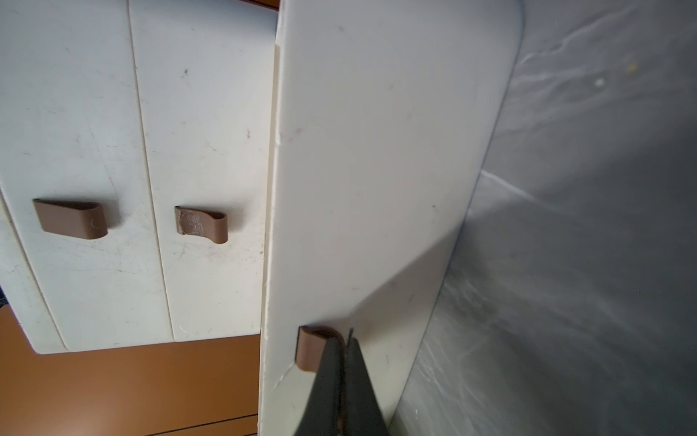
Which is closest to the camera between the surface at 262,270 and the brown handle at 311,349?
The brown handle at 311,349.
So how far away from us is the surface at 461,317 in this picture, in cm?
9.9 cm.
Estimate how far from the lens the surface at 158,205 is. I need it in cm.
17.2 cm.
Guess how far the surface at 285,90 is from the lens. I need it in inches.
2.5 in.
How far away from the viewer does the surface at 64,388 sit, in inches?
19.4 in.
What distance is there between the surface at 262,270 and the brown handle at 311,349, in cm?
13.3 cm.
